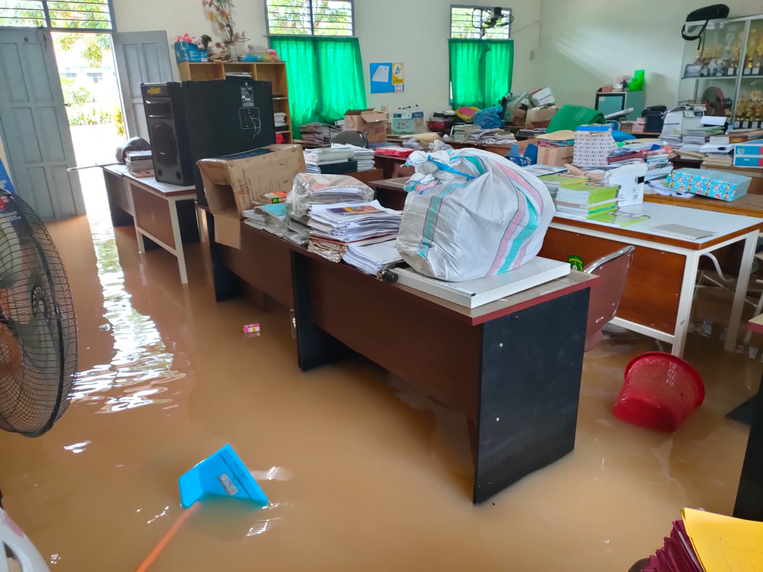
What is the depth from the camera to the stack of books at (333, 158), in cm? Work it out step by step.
Edge pixels: (305, 163), (356, 161)
True size across the line of sight ~ 31.8 cm
Size in pixels = sqrt((356 - 305)**2 + (163 - 161)**2) = 51 px
Focal length ~ 540 px
Depth = focal length * true size / size in pixels = 540 * 31.8 / 51 = 336.7 cm
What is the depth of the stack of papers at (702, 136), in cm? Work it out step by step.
Edge pixels: (683, 133), (723, 133)
True size across the line of sight ~ 29.0 cm
Size in pixels = 723 - 683 = 40 px
Depth = focal length * true size / size in pixels = 540 * 29.0 / 40 = 391.5 cm
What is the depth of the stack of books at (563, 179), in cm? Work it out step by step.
Edge pixels: (551, 197), (585, 177)
True size across the line of sight ~ 19.1 cm
Size in pixels = sqrt((585 - 551)**2 + (197 - 177)**2) = 39 px
Depth = focal length * true size / size in pixels = 540 * 19.1 / 39 = 264.5 cm
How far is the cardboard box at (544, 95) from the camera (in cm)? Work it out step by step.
Edge pixels: (531, 103), (552, 94)
True size across the line of sight ~ 31.3 cm
Size in pixels = sqrt((552 - 531)**2 + (103 - 94)**2) = 23 px
Depth = focal length * true size / size in pixels = 540 * 31.3 / 23 = 734.9 cm
